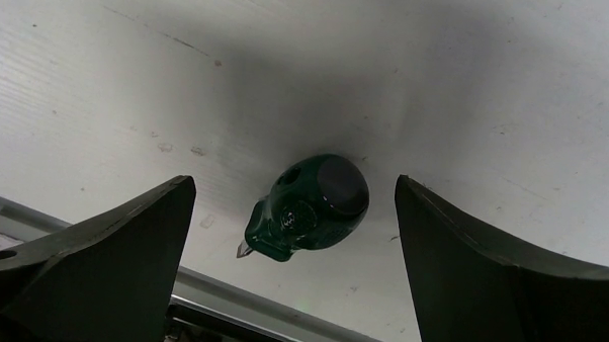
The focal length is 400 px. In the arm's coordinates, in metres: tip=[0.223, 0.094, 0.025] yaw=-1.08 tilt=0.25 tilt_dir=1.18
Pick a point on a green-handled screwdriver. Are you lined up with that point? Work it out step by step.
Green-handled screwdriver: at (316, 203)
Where the gripper would land: (294, 185)
Offset right in the image ≈ 0.011 m
Offset up in the image ≈ 0.003 m
Image right, in the arm's axes = (cos(yaw), sin(yaw)) = (cos(-1.08), sin(-1.08)) = (0.471, -0.882)
Image up, in the arm's axes = (-sin(yaw), cos(yaw)) = (0.882, 0.471)
Move = offset right × image right + offset up × image up = 0.011 × (0.471, -0.882) + 0.003 × (0.882, 0.471) = (0.008, -0.008) m
New position = tip + move = (0.223, 0.094) + (0.008, -0.008) = (0.231, 0.086) m
Length of the move = √(0.008² + (-0.008)²) = 0.011 m
Lined up (within 0.02 m)? 0.011 < 0.02, so yes
